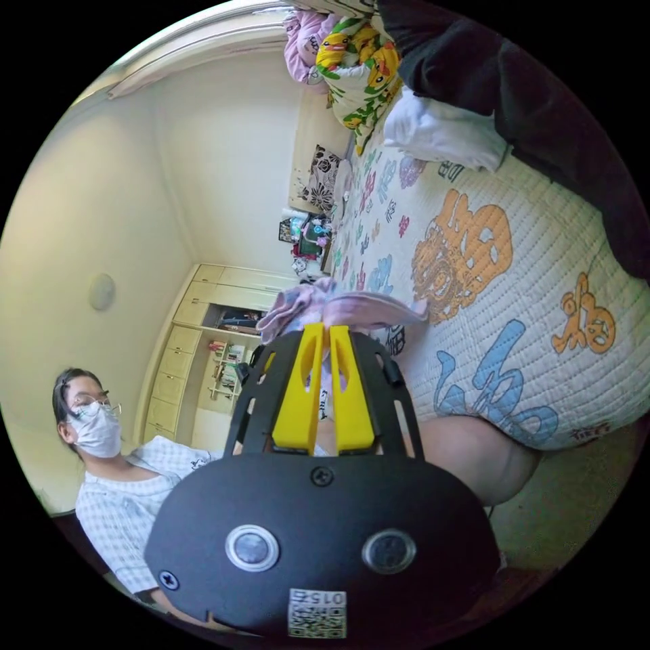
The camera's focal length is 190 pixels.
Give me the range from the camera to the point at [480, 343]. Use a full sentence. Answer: Seen from the camera, the point at [480, 343] lies at a depth of 12.5 cm.
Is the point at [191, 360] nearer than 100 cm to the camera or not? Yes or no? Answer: no
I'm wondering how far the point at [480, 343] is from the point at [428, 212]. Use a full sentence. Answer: A straight line from the point at [428, 212] to the point at [480, 343] would be 19.5 cm long.
